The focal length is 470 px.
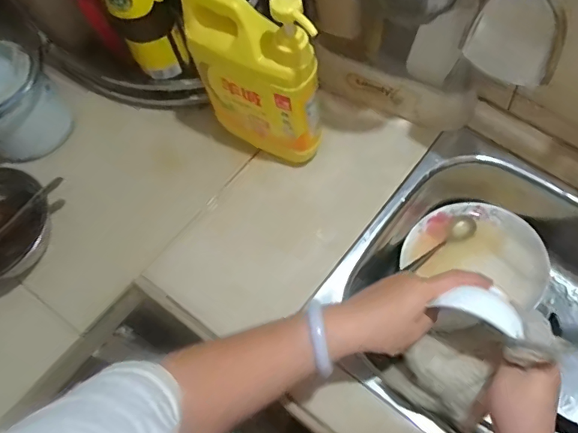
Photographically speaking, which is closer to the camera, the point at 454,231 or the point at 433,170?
the point at 433,170

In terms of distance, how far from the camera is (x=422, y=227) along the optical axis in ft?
2.35

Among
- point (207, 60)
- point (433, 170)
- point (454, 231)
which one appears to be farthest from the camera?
point (454, 231)

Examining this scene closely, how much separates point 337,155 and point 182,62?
0.25 metres

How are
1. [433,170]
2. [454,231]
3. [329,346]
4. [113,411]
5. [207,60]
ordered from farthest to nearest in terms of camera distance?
[454,231] > [433,170] > [207,60] > [329,346] > [113,411]

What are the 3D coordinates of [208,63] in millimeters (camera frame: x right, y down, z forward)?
(-86, -175, 566)

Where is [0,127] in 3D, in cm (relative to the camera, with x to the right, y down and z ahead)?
(-34.1, -10.9, 64.6)

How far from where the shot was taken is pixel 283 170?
671 millimetres

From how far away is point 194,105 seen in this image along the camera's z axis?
72.9 centimetres

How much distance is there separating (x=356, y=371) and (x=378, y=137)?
0.32 m

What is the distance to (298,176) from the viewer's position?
0.67 meters

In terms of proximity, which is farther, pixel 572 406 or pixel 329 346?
pixel 572 406

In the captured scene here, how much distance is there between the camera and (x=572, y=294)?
26.01 inches

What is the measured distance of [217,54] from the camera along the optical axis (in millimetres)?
538

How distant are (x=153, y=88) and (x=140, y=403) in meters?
0.49

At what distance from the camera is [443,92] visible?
0.61 m

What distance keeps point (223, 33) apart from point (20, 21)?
361mm

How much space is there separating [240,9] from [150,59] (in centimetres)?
22.4

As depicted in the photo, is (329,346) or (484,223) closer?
(329,346)

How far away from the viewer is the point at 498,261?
0.68m

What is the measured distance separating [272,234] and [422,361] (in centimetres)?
28.9

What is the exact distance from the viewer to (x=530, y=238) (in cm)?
66.0

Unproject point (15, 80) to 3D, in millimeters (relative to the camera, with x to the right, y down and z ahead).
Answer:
(-324, -167, 643)
